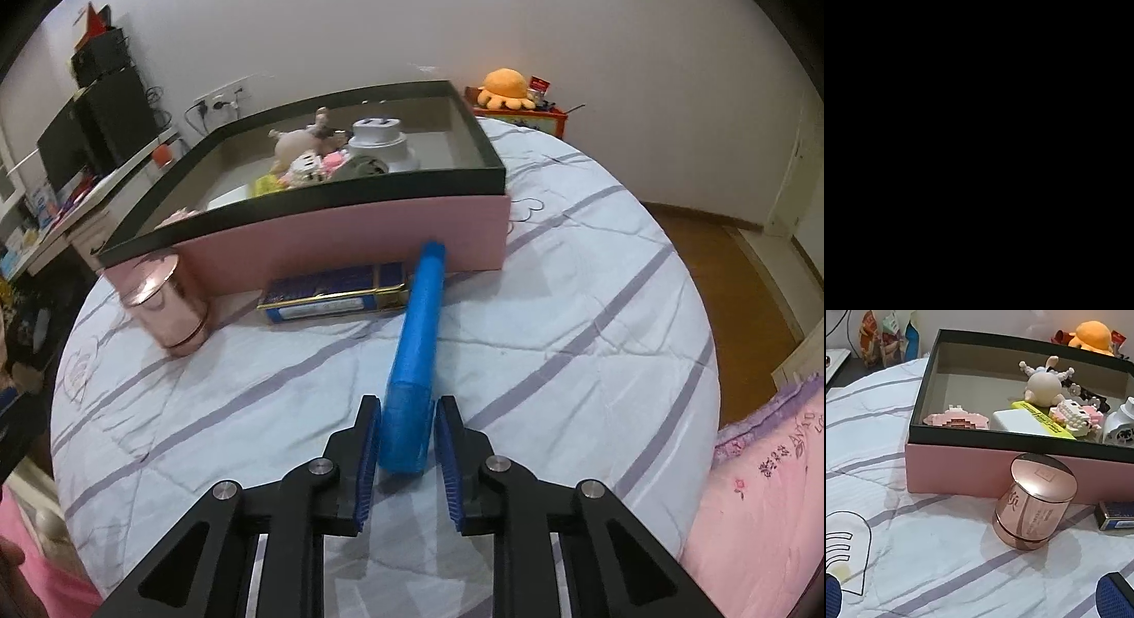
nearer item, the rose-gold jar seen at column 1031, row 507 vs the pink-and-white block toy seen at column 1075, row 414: The rose-gold jar
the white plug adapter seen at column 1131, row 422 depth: 28 cm
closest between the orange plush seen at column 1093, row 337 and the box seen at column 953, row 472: The box
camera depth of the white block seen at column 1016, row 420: 28 cm
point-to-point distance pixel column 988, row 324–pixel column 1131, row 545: 115 cm
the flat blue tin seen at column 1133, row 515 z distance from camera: 23 cm
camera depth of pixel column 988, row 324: 117 cm
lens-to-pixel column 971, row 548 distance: 20 cm
